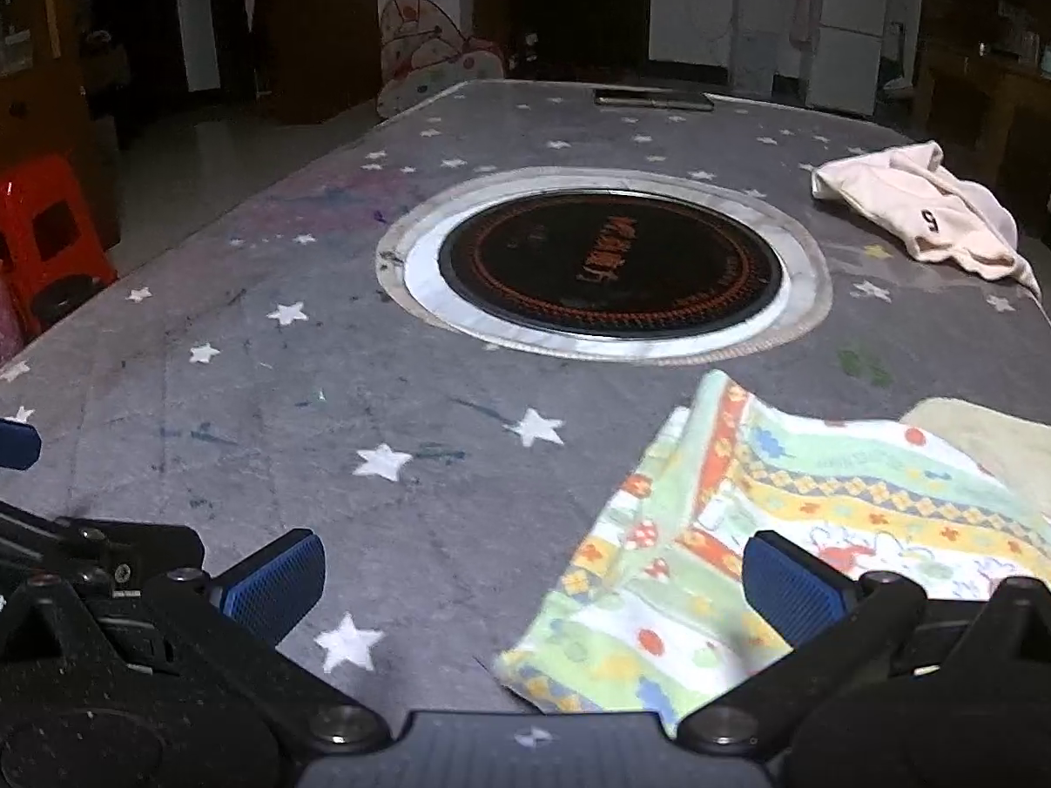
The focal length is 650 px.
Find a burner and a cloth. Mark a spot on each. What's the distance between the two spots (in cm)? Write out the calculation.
Burner: pixel (588, 261), depth ≈ 42.9 cm
Cloth: pixel (903, 191), depth ≈ 45.7 cm
Difference in the image plane ≈ 28.1 cm
Depth difference = 45.7 - 42.9 = 2.8 cm
Total distance = √(difference in the image plane² + depth difference²) = √(28.1² + 2.8²) = 28.2 cm
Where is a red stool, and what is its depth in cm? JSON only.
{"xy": [32, 218], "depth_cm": 143.8}
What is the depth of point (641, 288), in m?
0.398
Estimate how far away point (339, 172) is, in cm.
59.3
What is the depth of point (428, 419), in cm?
29.1
